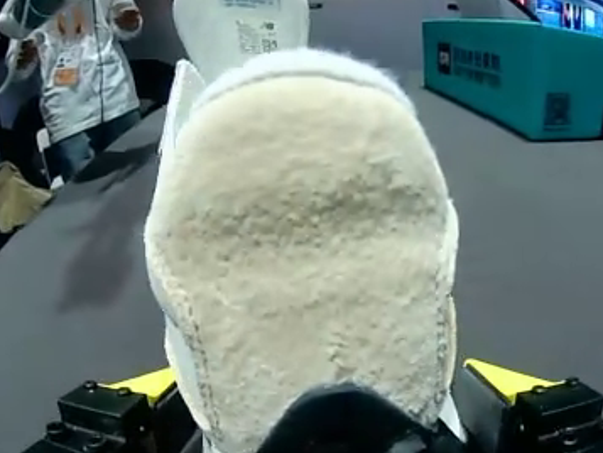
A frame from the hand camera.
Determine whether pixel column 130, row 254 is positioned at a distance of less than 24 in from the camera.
yes
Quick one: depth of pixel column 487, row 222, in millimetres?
220
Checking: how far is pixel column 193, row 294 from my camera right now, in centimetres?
5.9
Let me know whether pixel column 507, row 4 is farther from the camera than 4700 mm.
no
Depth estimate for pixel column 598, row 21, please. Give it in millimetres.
3755
